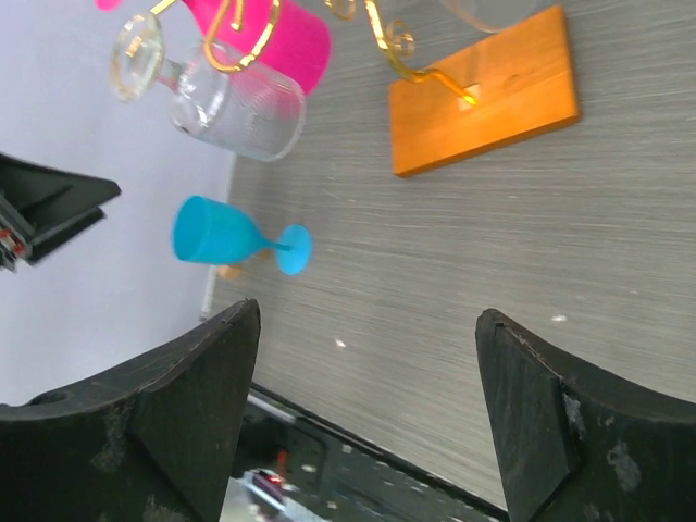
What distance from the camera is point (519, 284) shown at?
45.8cm

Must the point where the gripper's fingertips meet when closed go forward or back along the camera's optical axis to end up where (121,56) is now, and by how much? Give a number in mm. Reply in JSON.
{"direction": "forward", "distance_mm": 147}

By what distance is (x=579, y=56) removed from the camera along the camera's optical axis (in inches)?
17.51

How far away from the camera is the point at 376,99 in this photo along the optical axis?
0.621 meters

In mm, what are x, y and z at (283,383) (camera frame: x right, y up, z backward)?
(-91, -174, -673)

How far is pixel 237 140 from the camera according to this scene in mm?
335

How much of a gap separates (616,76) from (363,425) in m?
0.460

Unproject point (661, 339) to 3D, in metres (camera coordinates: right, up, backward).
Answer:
(0.258, -0.065, -0.369)

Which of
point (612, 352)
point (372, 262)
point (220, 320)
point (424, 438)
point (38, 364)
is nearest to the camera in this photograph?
point (220, 320)

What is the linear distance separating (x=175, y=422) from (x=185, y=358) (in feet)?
0.043

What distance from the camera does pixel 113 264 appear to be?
0.789m

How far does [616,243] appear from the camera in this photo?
40.2 cm

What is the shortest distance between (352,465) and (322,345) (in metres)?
0.155

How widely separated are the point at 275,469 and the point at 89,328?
1.264 feet

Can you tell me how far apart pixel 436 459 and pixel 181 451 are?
1.497ft

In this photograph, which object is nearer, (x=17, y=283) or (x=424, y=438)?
(x=424, y=438)

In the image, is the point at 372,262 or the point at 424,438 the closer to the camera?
the point at 424,438

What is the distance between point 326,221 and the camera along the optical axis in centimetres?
65.5

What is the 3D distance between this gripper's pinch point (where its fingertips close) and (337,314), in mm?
474

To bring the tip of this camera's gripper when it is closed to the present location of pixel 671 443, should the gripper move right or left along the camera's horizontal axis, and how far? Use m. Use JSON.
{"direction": "right", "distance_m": 0.031}

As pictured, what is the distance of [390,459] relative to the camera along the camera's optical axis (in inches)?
21.16

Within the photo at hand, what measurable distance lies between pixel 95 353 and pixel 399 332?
21.02 inches

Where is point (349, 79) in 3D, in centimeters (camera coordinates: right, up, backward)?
(0.3, 25.5, -66.3)

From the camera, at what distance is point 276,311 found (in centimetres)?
70.3

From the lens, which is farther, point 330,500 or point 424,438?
point 330,500

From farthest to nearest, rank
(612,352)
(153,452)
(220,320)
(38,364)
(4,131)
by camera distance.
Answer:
(38,364)
(4,131)
(612,352)
(220,320)
(153,452)

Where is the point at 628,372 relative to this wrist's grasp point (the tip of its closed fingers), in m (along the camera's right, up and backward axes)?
(0.232, -0.077, -0.234)
